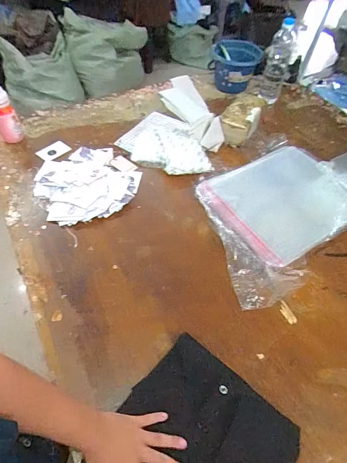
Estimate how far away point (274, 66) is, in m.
0.998
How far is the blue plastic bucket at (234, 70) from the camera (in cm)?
116.3
